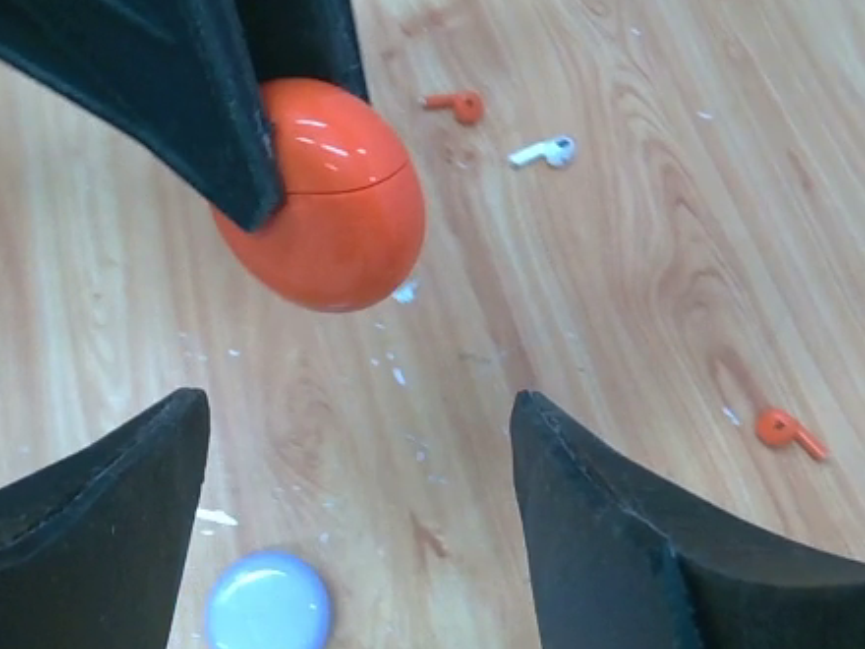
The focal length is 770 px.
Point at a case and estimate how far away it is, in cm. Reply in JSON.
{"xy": [329, 207], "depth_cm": 13.9}
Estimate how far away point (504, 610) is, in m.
0.32
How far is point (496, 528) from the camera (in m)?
0.33
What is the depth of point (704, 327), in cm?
36.5
